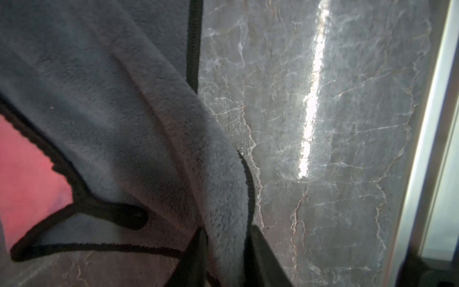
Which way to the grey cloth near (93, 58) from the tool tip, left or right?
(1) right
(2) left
(2) left
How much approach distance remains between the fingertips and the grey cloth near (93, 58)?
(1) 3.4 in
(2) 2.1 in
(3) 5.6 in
(2) 2.1 in
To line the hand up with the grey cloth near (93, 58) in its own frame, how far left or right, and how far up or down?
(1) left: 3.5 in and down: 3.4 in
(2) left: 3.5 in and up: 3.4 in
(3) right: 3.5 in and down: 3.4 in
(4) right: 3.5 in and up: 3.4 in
(2) left: 3.5 in and up: 3.4 in
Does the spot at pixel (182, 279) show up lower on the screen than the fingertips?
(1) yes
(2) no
(1) yes
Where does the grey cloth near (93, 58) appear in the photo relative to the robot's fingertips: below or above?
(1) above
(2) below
(1) above
